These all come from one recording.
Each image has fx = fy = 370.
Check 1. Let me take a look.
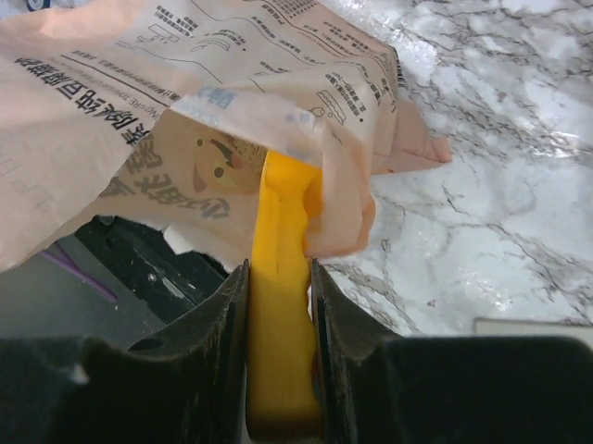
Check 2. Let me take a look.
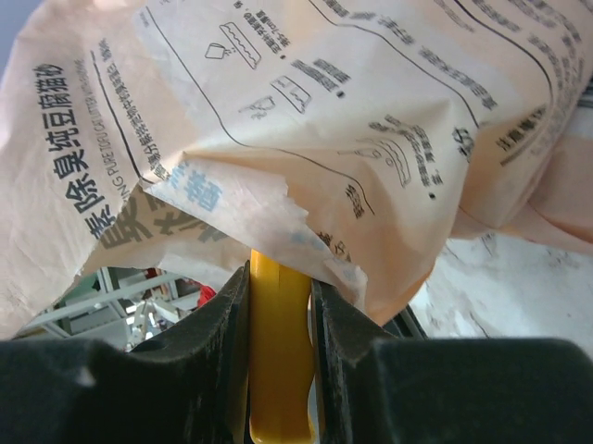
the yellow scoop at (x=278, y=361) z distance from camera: 10.8 cm
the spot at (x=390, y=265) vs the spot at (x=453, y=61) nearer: The spot at (x=453, y=61)
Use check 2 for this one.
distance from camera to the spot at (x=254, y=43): 12.2 cm
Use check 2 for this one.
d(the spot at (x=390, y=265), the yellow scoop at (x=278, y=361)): 5.6 cm
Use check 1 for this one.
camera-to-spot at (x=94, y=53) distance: 20.9 cm
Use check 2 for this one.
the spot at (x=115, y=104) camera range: 12.2 cm
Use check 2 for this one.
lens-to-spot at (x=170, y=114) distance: 11.7 cm
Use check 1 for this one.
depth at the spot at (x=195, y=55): 20.8 cm
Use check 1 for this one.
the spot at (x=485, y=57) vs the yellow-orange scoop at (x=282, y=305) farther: The spot at (x=485, y=57)
